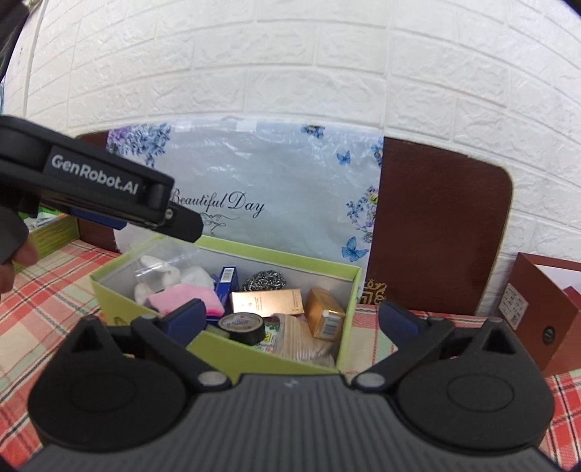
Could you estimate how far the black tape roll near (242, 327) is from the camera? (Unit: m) Approximately 0.230 meters.
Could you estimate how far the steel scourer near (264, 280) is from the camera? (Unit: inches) About 12.6 inches from the camera.
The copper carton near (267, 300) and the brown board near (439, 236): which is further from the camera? The brown board is further away.
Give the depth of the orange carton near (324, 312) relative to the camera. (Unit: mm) Roughly 250 millimeters.
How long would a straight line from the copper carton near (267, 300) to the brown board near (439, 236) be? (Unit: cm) approx 24.9 centimeters
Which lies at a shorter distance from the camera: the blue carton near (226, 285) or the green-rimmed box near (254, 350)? The green-rimmed box is closer.
